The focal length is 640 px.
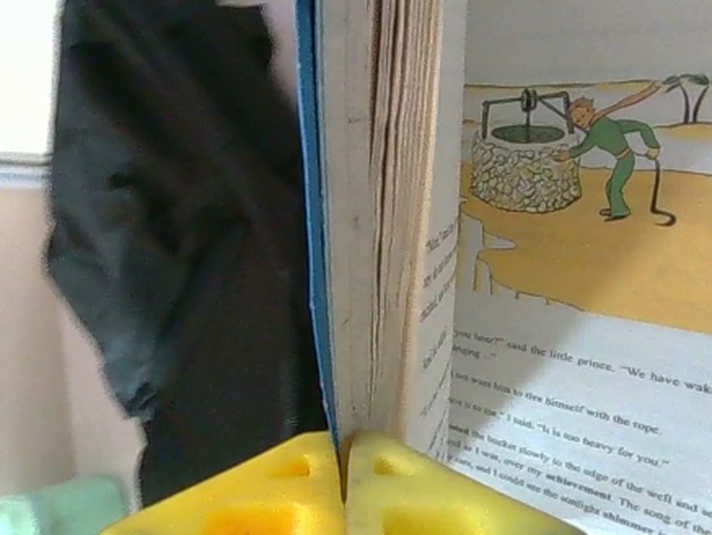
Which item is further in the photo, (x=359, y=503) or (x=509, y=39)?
(x=509, y=39)

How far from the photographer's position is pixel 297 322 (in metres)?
0.303

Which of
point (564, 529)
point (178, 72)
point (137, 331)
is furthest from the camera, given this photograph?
point (137, 331)

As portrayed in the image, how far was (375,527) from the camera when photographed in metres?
0.068

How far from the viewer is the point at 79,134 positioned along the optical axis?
0.440 m

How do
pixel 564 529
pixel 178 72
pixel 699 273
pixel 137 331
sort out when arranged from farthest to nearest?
1. pixel 137 331
2. pixel 178 72
3. pixel 699 273
4. pixel 564 529

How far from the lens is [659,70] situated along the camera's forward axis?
18.6cm

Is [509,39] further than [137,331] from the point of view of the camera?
No

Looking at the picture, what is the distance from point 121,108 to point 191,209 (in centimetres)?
9.0

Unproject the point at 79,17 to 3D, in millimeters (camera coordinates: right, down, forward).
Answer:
(-188, -169, 418)

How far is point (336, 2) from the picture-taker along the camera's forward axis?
0.073 metres

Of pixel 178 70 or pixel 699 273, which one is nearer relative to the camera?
pixel 699 273

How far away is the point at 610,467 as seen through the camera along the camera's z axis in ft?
0.686

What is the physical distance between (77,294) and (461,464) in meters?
0.376

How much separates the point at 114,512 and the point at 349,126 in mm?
665

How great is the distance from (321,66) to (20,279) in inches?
36.11

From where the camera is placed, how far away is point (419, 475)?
0.259 feet

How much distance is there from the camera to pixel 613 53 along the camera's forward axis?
194 millimetres

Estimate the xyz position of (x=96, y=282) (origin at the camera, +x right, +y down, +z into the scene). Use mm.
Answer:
(-197, 12, 480)

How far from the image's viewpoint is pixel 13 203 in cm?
88.9

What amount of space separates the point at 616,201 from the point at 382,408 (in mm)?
133

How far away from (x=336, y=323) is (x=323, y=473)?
0.062 feet

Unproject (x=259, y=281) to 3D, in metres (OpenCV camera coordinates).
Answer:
(-0.050, 0.007, 0.331)
